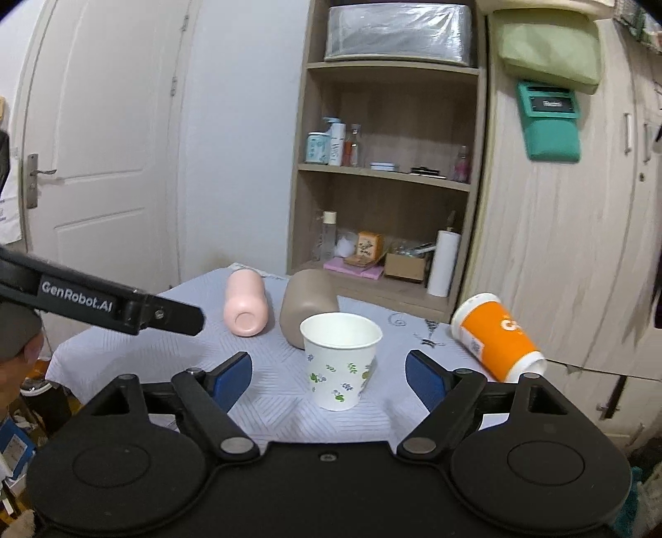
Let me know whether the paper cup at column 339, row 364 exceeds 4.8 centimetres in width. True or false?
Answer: True
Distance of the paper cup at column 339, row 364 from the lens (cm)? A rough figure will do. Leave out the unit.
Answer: 26
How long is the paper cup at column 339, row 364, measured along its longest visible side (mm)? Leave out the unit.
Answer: 99
